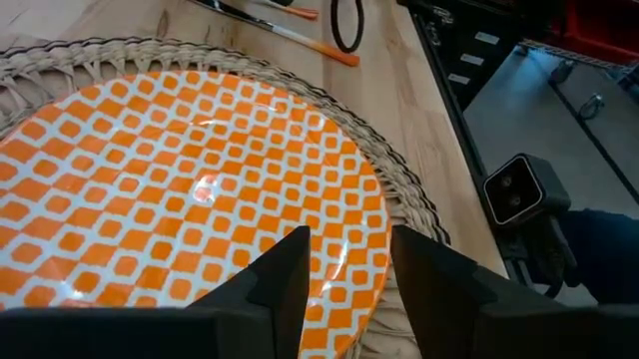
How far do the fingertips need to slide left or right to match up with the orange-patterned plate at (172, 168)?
Left by 10.4 centimetres
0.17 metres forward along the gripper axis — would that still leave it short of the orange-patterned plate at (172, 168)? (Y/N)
N
